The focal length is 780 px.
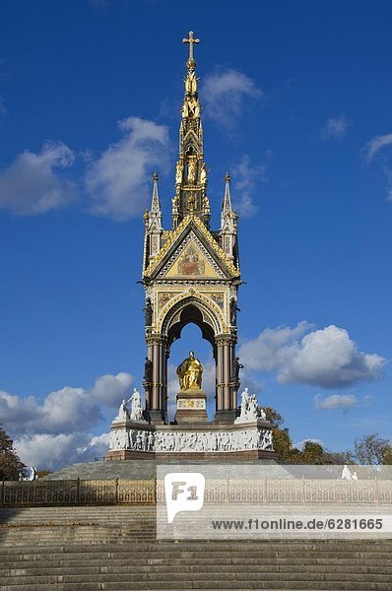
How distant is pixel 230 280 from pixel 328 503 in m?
17.2

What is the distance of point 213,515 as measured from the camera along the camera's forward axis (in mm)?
24422

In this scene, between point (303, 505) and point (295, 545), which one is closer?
point (295, 545)

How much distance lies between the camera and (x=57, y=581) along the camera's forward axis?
18266 mm

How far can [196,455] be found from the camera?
3859cm

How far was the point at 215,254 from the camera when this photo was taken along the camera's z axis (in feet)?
140

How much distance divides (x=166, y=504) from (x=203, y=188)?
78.9 feet

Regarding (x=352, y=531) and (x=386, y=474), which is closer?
(x=352, y=531)

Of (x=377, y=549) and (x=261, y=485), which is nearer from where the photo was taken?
(x=377, y=549)

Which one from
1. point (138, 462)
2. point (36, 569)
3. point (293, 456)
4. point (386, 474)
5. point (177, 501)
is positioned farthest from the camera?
point (293, 456)

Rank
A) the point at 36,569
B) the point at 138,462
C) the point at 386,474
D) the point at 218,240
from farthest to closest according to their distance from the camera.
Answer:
the point at 386,474 → the point at 218,240 → the point at 138,462 → the point at 36,569

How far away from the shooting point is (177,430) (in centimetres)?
3931

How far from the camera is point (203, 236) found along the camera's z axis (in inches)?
1684

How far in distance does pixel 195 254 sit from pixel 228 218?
327cm

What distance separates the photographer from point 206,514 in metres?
24.8

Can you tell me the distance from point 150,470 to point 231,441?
5.94 metres

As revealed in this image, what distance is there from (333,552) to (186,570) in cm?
379

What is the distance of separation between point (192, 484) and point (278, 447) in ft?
144

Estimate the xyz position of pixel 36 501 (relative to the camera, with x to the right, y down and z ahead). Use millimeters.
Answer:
(-5755, 7465, 28375)

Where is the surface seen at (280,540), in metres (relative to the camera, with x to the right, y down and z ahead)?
(2.21, 6.42, 20.56)

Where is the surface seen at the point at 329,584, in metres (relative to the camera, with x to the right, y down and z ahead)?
(3.04, 6.59, 17.88)

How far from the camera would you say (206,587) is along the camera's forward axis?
1792 cm

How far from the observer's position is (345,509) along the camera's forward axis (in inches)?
1025
